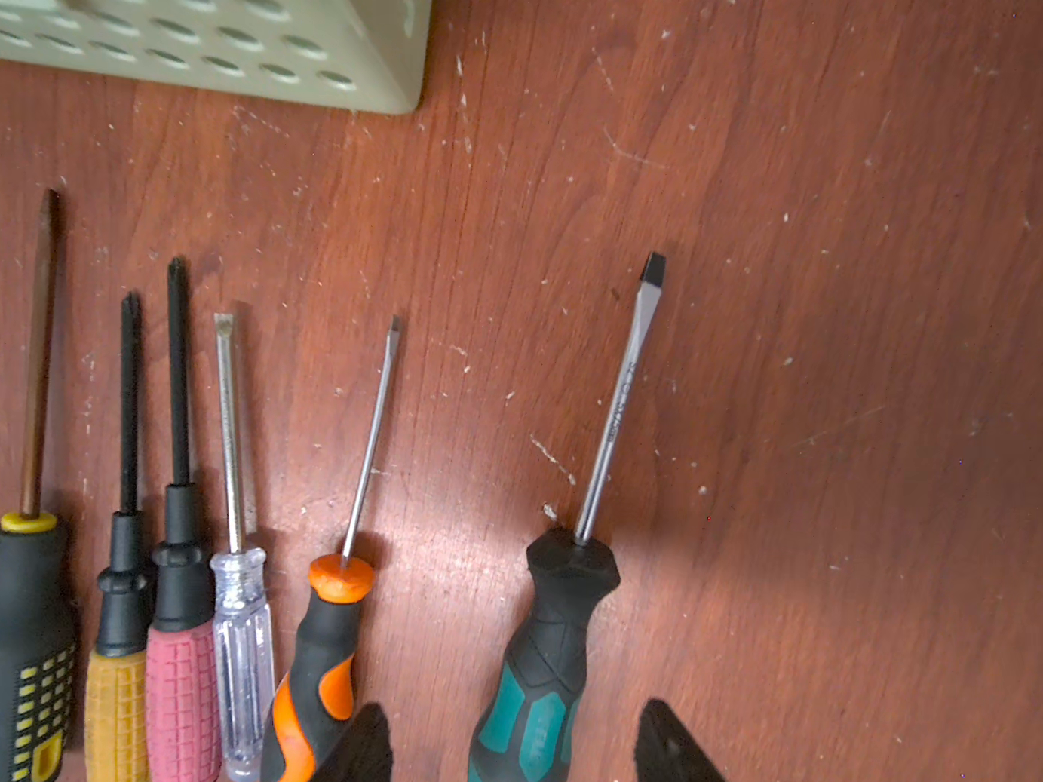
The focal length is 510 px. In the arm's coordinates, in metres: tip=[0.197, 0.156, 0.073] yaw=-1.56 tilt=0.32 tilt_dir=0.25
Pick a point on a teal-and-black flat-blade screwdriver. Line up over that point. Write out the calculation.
Teal-and-black flat-blade screwdriver: at (547, 681)
Going straight down, the gripper lands at: (541, 613)
Error right in the image ≈ 0.002 m
Error up in the image ≈ -0.018 m
Image right, in the arm's axes = (cos(yaw), sin(yaw)) = (cos(-1.56), sin(-1.56)) = (0.011, -1.000)
Image up, in the arm's axes = (-sin(yaw), cos(yaw)) = (1.000, 0.011)
Move = error right × image right + error up × image up = 0.002 × (0.011, -1.000) + (-0.018) × (1.000, 0.011) = (-0.018, -0.002) m
Goal = tip + move = (0.197, 0.156) + (-0.018, -0.002) = (0.179, 0.154) m
Distance to move = √((-0.018)² + (-0.002)²) = 0.018 m
Lined up before moving (within 0.02 m)? 0.018 < 0.02, so yes
